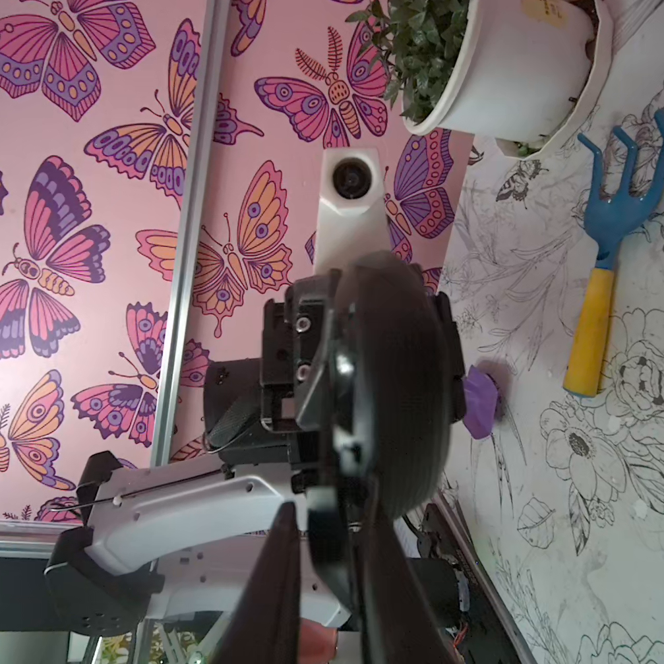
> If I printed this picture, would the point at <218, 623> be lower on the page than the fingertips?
Yes
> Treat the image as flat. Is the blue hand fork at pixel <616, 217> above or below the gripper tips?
Above
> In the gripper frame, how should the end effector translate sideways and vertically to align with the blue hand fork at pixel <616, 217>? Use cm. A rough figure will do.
Right by 24 cm, then down by 4 cm
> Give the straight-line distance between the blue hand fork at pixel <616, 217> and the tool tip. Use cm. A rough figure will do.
Approx. 38 cm
